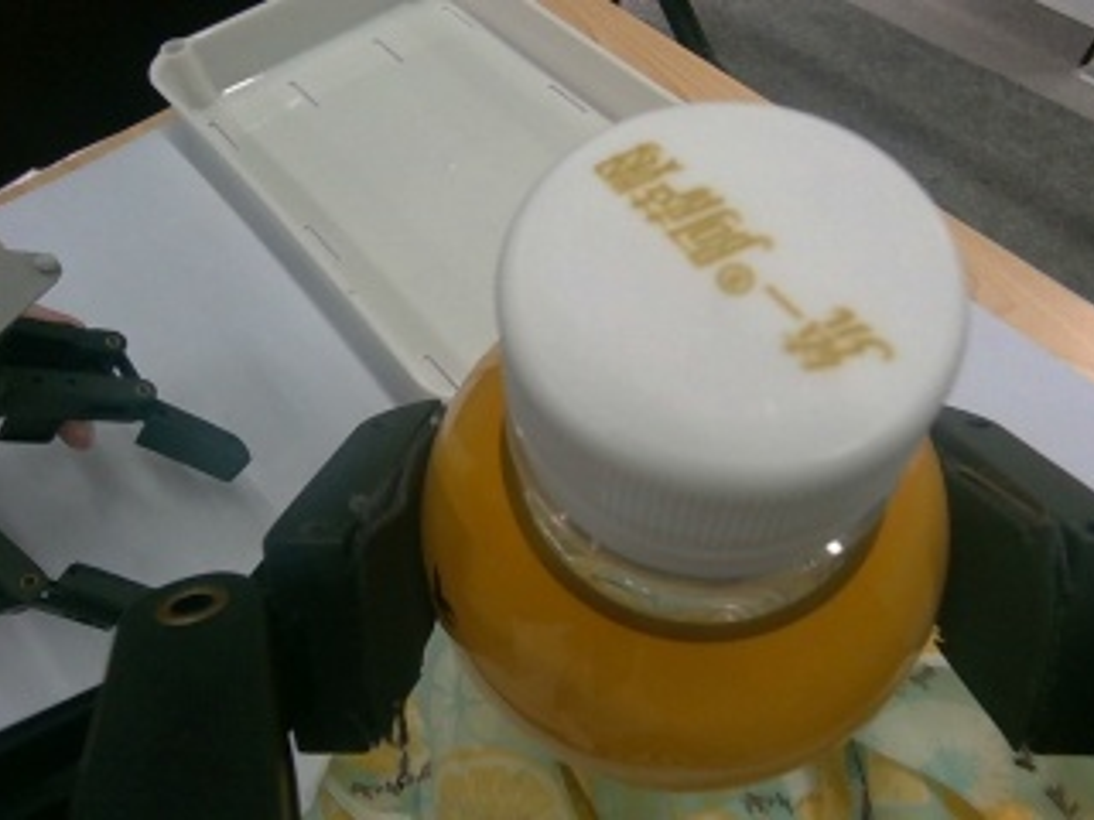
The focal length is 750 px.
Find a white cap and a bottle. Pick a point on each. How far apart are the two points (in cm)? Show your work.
White cap: pixel (733, 288), depth ≈ 5.4 cm
Bottle: pixel (685, 497), depth ≈ 5.0 cm
Difference in the image plane ≈ 1.5 cm
Depth difference = 5.4 − 5.0 = 0.4 cm
Total distance = √(difference in the image plane² + depth difference²) = √(1.5² + 0.4²) = 1.6 cm
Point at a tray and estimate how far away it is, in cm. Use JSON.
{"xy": [384, 114], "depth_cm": 45.1}
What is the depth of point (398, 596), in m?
0.077
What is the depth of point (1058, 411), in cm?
34.6
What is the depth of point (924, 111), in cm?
139.2
